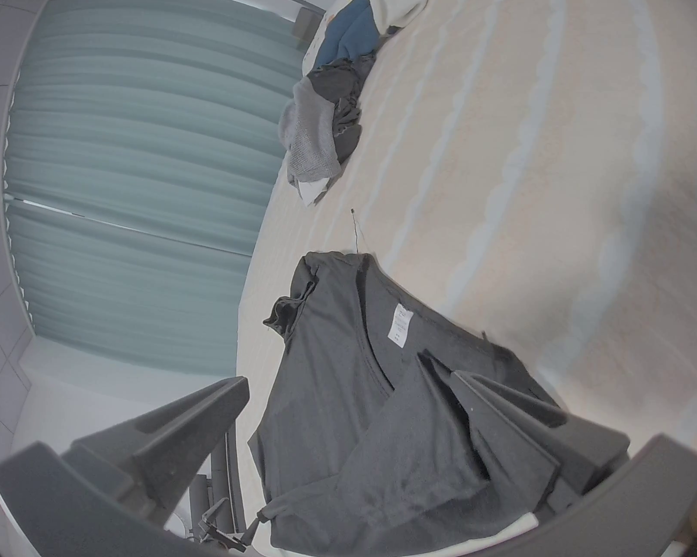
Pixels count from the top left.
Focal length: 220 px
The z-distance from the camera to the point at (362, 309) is 23.3 cm.
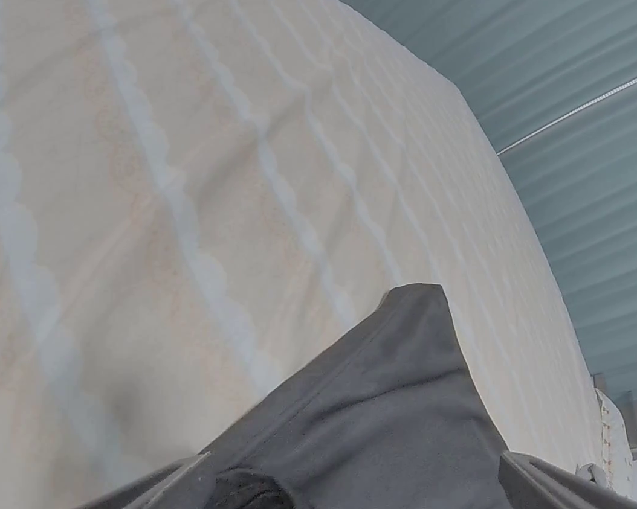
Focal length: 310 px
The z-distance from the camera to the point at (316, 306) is 18.9 cm.
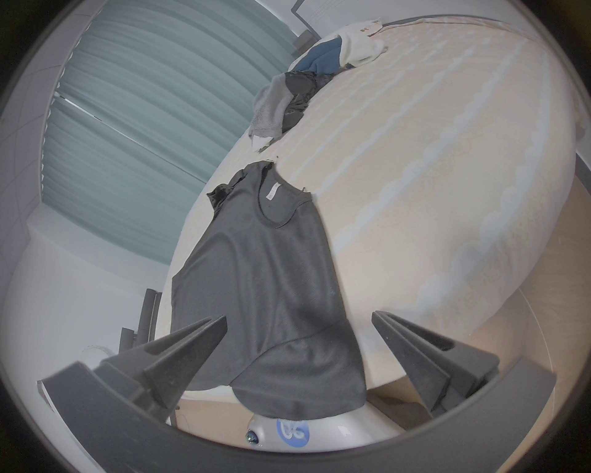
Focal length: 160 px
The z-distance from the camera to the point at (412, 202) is 10.4 cm.
